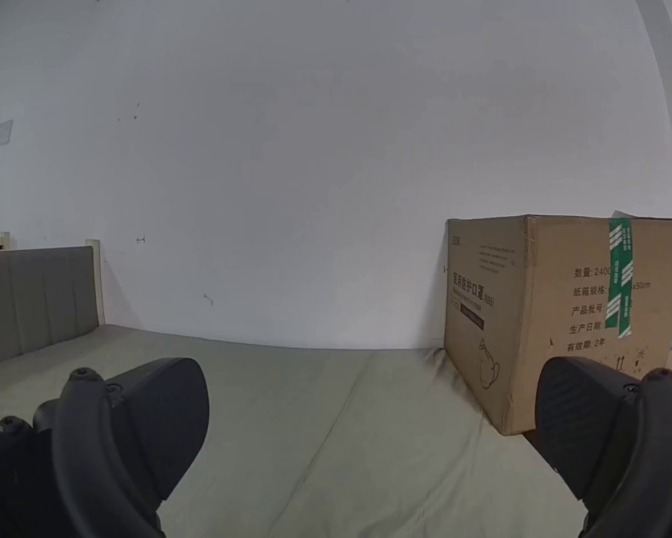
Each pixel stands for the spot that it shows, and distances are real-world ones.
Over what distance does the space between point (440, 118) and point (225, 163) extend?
0.88 metres

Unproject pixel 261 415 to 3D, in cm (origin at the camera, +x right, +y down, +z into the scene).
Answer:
(-18.7, 36.6, 74.6)

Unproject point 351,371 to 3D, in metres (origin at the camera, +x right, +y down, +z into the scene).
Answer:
(0.046, 0.335, 1.017)

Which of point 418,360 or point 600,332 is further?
point 418,360

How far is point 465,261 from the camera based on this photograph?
95.0 centimetres

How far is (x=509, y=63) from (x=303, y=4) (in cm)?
95.8

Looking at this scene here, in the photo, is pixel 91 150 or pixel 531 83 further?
pixel 91 150

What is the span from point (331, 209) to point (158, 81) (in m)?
1.00

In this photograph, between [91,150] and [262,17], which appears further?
[91,150]

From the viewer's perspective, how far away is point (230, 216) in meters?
1.21

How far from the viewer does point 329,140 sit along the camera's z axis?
114.8cm

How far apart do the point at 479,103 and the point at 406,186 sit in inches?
18.62

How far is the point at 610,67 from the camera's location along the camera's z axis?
99.0cm

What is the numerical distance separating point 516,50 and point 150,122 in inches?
66.03

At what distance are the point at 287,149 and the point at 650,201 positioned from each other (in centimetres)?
180.7

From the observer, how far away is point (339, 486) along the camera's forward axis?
0.51 meters

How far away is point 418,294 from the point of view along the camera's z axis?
3.946ft

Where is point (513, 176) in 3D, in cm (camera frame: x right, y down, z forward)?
(71.5, -35.6, 111.8)

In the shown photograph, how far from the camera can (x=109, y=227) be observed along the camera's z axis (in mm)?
1246

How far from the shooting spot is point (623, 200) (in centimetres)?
109.1

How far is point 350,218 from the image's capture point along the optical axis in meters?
1.18
